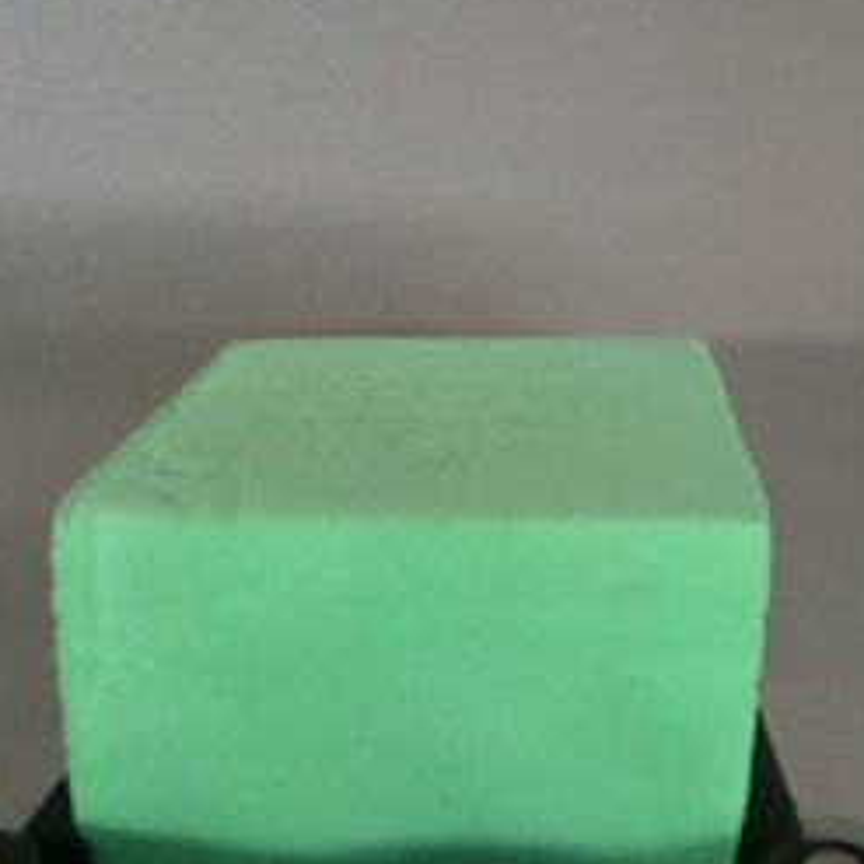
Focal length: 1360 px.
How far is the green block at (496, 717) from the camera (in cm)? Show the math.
True span ≈ 5.4 cm
Endpoints: (68, 717), (750, 717)
Span in the image = 750 - 68 = 682 px
Distance = focal length · true span / span in the image = 1360 · 5.4 / 682 = 10.8 cm
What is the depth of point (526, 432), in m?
0.127
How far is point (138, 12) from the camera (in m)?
0.230
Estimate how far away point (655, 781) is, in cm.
10.7
